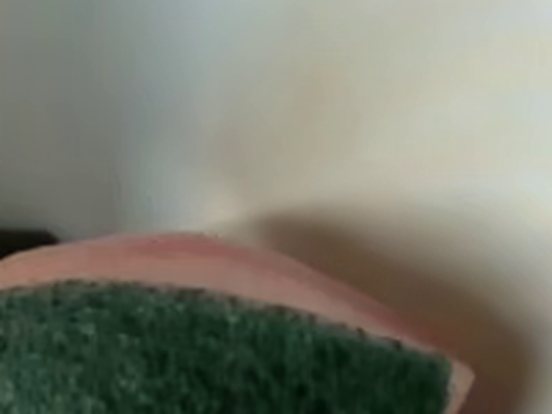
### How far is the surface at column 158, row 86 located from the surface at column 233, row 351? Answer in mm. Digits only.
62

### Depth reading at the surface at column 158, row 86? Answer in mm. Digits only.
123

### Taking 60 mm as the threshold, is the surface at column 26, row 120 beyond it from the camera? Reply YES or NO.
YES

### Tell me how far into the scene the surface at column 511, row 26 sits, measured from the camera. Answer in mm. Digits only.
82

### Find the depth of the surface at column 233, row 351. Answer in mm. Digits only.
69

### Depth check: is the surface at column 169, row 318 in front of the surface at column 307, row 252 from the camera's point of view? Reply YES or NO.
YES

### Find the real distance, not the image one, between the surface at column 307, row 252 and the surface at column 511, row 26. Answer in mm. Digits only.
35

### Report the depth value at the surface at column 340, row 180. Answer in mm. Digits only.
100

